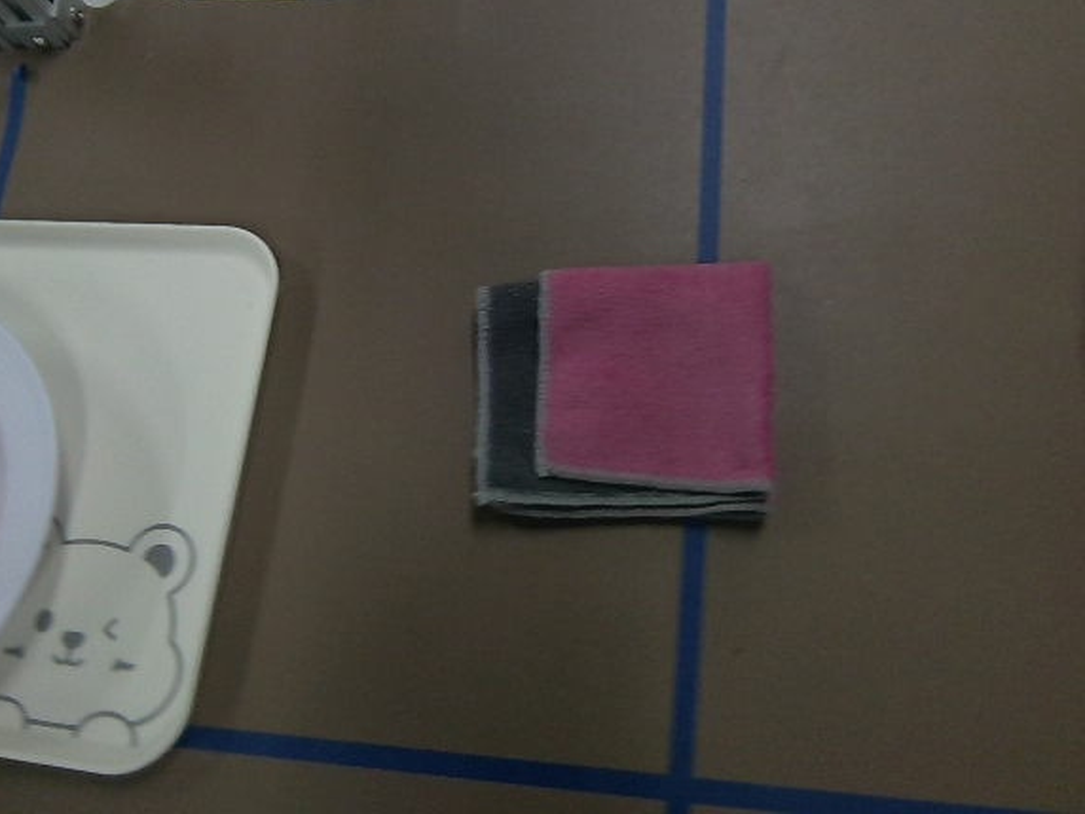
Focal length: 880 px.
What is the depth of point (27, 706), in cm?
39.6
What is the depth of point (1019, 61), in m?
0.441
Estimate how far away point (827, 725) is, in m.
0.368
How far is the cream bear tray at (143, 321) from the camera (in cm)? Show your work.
Physical span: about 26.2 cm
Edges: (58, 766), (75, 225)
Apparent span = sqrt((75 - 58)^2 + (766 - 225)^2) = 541 px
Distance from the camera = focal length * physical span / apparent span = 880 * 26.2 / 541 = 42.6 cm
